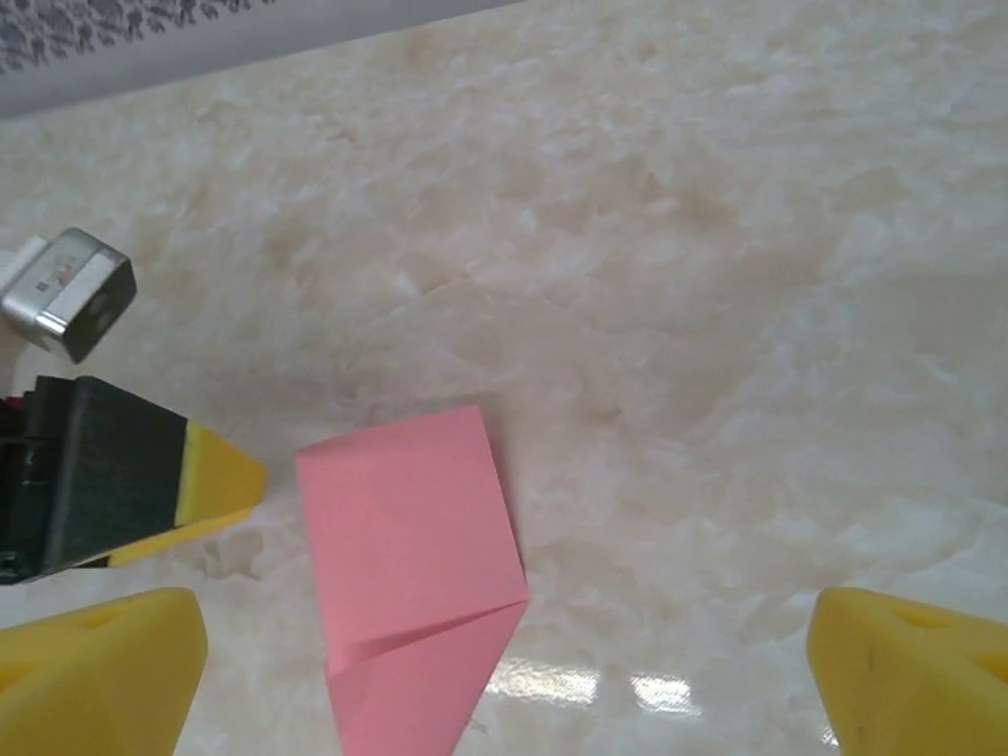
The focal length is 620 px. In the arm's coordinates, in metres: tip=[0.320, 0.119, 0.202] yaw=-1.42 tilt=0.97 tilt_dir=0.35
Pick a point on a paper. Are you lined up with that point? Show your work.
Paper: at (413, 575)
Where the gripper would land if it went straight down: (630, 676)
Gap right in the image ≈ -0.099 m
Gap up in the image ≈ 0.045 m
Image right, in the arm's axes = (cos(yaw), sin(yaw)) = (cos(-1.42), sin(-1.42)) = (0.150, -0.989)
Image up, in the arm's axes = (-sin(yaw), cos(yaw)) = (0.989, 0.150)
Move = gap right × image right + gap up × image up = -0.099 × (0.150, -0.989) + 0.045 × (0.989, 0.150) = (0.030, 0.105) m
Target = tip + move = (0.320, 0.119) + (0.030, 0.105) = (0.350, 0.224) m
Length of the move = √(0.030² + 0.105²) = 0.109 m
Lined up (within 0.02 m)? 0.109 ≥ 0.02, so no
